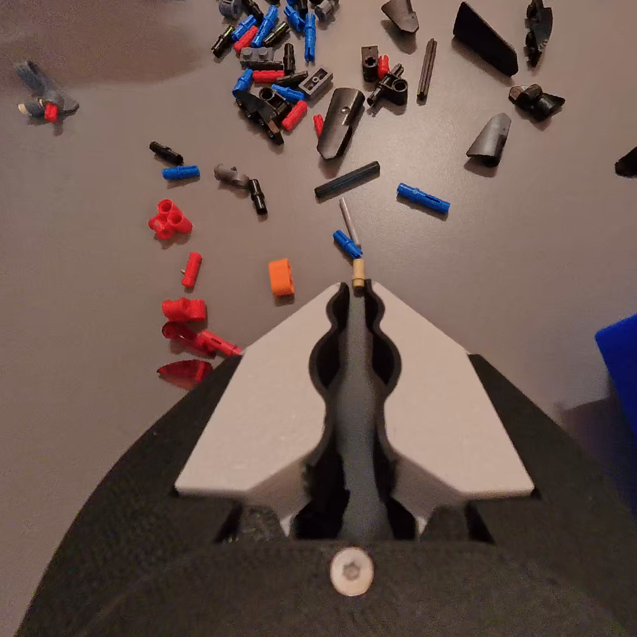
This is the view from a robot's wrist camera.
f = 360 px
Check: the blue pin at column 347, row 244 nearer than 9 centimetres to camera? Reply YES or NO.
NO.
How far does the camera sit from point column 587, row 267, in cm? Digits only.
13.9
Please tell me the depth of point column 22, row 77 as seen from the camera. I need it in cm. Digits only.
19.9
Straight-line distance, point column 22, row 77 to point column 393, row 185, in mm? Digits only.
193
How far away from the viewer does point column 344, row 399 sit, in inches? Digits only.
5.8
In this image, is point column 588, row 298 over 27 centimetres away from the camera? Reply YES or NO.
NO.
